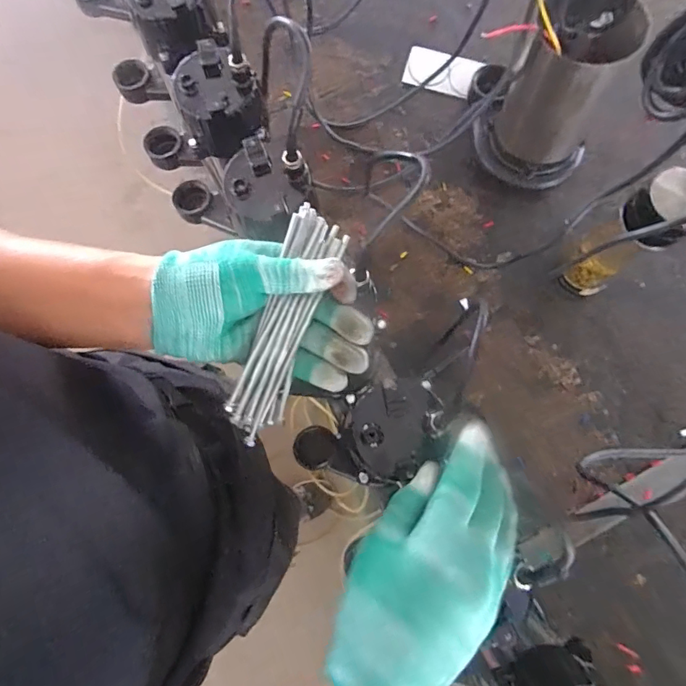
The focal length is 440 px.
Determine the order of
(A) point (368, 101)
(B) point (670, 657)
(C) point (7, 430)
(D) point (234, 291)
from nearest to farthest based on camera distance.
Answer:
(C) point (7, 430), (D) point (234, 291), (B) point (670, 657), (A) point (368, 101)

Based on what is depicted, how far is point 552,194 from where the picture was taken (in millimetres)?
637

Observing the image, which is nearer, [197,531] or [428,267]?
[197,531]

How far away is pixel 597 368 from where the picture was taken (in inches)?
24.08

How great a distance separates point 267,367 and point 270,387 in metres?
0.015

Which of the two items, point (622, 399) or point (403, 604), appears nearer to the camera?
point (403, 604)

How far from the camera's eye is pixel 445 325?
24.38 inches

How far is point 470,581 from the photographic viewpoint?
0.242 metres

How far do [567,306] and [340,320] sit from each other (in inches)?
17.92

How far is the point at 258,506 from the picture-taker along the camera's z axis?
1.532 ft

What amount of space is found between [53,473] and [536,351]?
576 mm

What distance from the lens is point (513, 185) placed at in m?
0.654

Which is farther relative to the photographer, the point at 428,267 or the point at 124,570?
the point at 428,267

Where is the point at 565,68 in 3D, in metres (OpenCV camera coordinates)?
(0.249, -0.306, 0.487)

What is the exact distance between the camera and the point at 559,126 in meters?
0.549

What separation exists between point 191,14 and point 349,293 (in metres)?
0.395

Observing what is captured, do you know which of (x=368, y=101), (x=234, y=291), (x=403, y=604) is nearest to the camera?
(x=403, y=604)

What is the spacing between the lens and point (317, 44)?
71.6 cm

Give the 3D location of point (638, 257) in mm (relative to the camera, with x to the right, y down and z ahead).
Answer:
(423, -122, 624)

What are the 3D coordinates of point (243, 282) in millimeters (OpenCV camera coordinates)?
(-65, -40, 286)

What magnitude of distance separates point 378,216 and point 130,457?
488 millimetres

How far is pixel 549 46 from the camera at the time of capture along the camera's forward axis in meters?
0.477

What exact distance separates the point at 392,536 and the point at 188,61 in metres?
0.480
